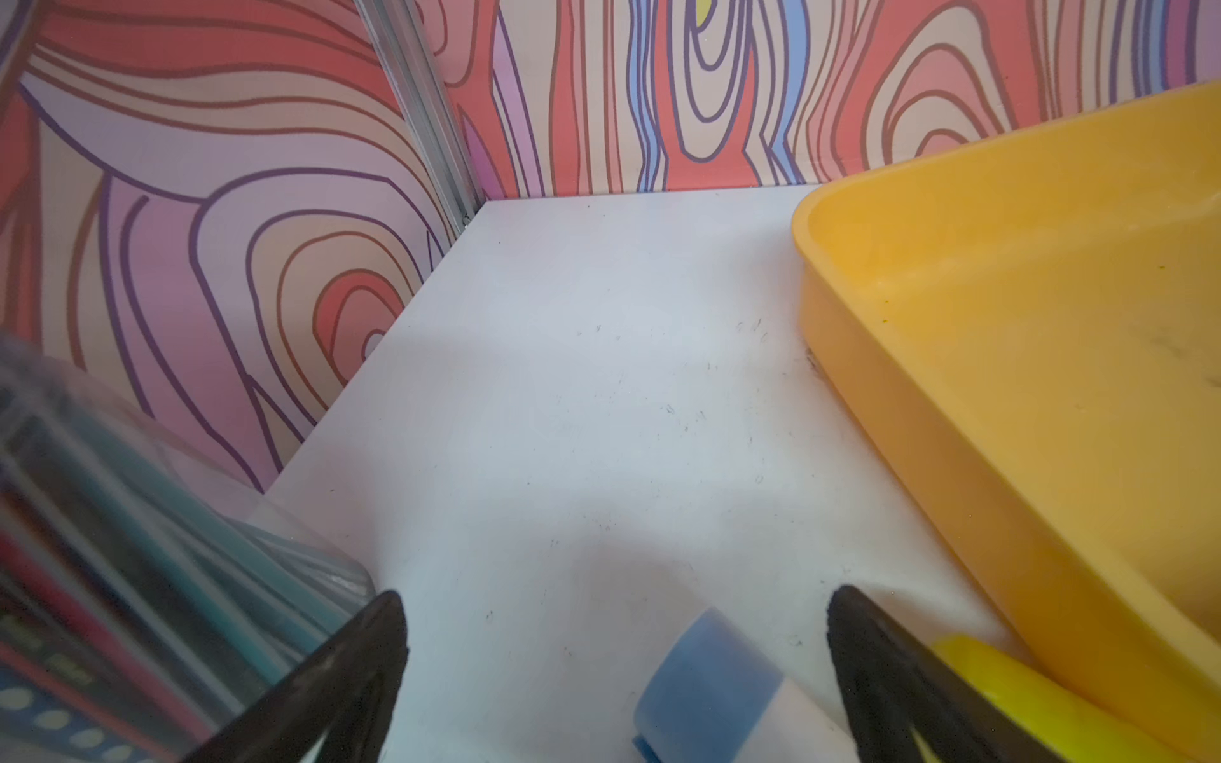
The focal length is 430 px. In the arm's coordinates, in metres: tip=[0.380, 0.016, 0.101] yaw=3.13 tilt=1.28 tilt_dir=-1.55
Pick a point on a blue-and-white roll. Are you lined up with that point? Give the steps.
Blue-and-white roll: pixel (706, 674)
Going straight down, the gripper lands at: (635, 685)
Offset right in the image ≈ 0.022 m
Offset up in the image ≈ -0.001 m
Image right, in the arm's axes = (cos(yaw), sin(yaw)) = (cos(3.13), sin(3.13)) = (-1.000, 0.012)
Image up, in the arm's axes = (-sin(yaw), cos(yaw)) = (-0.012, -1.000)
Move = offset right × image right + offset up × image up = 0.022 × (-1.000, 0.012) + (-0.001) × (-0.012, -1.000) = (-0.022, 0.001) m
New position = tip + move = (0.380, 0.016) + (-0.022, 0.001) = (0.358, 0.017) m
Distance to move = √((-0.022)² + 0.001²) = 0.022 m
Lined up (within 0.02 m)? 0.022 ≥ 0.02, so no
